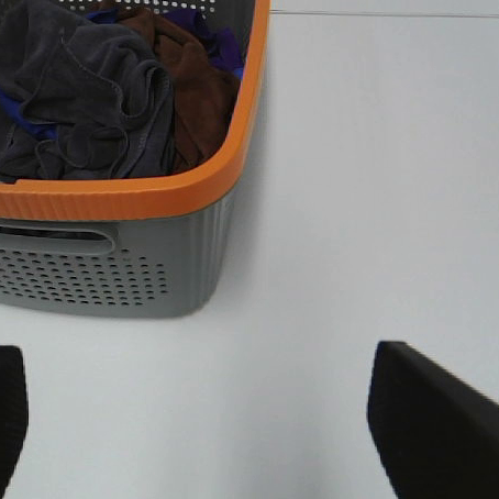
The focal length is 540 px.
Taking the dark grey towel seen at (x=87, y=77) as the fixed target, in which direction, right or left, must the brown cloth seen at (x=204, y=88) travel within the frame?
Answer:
Left.
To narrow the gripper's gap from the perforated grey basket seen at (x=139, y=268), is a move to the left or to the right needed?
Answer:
Left.
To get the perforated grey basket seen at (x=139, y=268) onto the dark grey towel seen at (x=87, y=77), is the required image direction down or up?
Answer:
Up.
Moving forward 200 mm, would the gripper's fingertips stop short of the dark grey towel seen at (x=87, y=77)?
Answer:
Yes.
